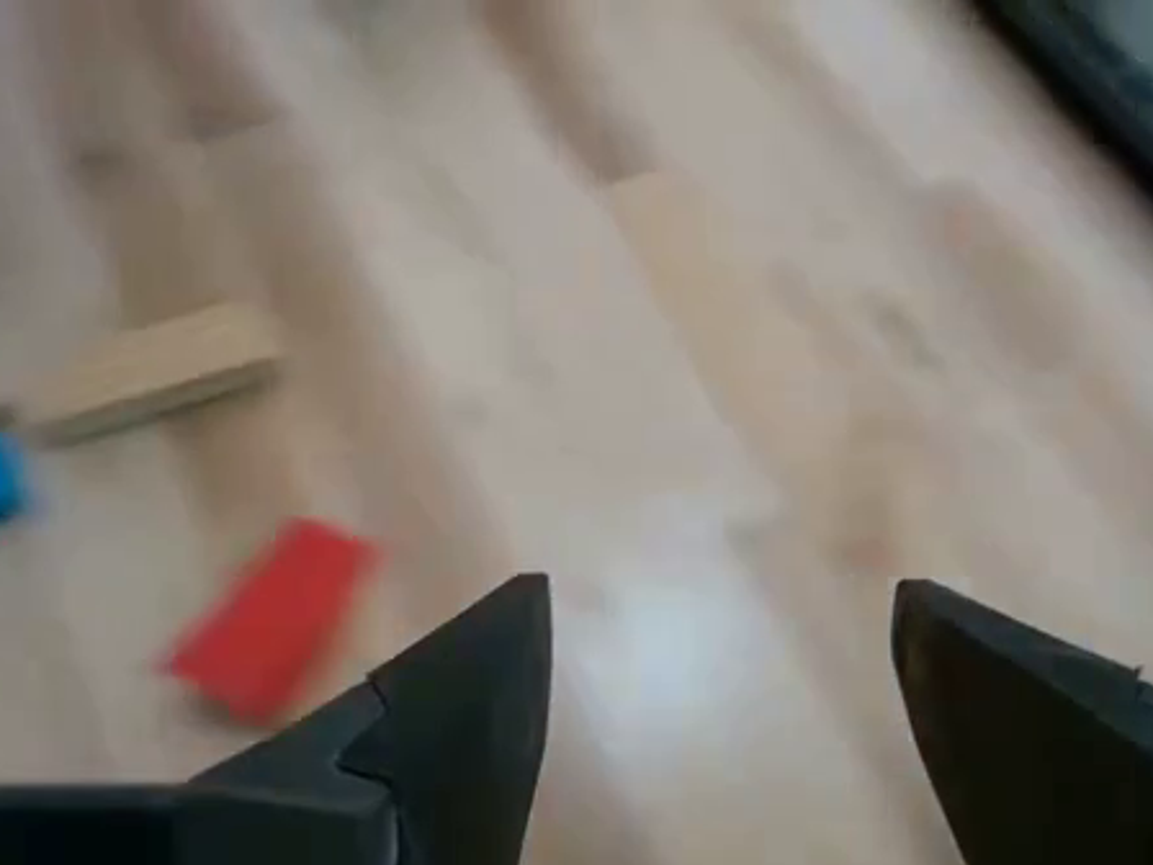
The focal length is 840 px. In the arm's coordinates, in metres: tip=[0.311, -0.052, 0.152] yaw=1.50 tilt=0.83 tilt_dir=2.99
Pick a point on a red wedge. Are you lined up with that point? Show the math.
Red wedge: at (274, 619)
Spot straight below the gripper: (643, 766)
Error right in the image ~ -0.108 m
Error up in the image ~ 0.036 m
Image right, in the arm's axes = (cos(yaw), sin(yaw)) = (cos(1.50), sin(1.50)) = (0.071, 0.997)
Image up, in the arm's axes = (-sin(yaw), cos(yaw)) = (-0.997, 0.071)
Move = error right * image right + error up * image up = -0.108 * (0.071, 0.997) + 0.036 * (-0.997, 0.071) = (-0.044, -0.105) m
Goal = tip + move = (0.311, -0.052) + (-0.044, -0.105) = (0.267, -0.157) m
Distance to move = sqrt((-0.044)**2 + (-0.105)**2) = 0.114 m
Lined up (within 0.02 m)? 0.114 >= 0.02, so no
